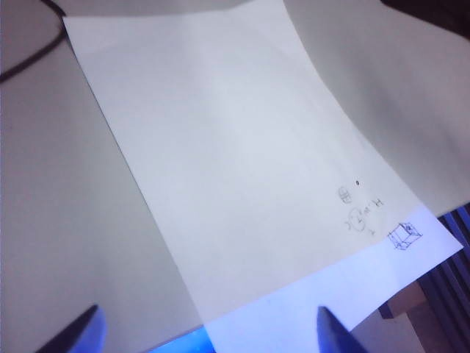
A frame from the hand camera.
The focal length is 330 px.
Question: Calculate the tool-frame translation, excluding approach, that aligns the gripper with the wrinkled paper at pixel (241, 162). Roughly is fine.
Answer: Shift 1 cm to the right and 3 cm down.

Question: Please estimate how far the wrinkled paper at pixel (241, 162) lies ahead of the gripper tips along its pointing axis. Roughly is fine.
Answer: That'd be 16 cm.

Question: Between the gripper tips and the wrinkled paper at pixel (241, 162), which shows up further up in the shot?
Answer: The wrinkled paper at pixel (241, 162) is further up in the shot.

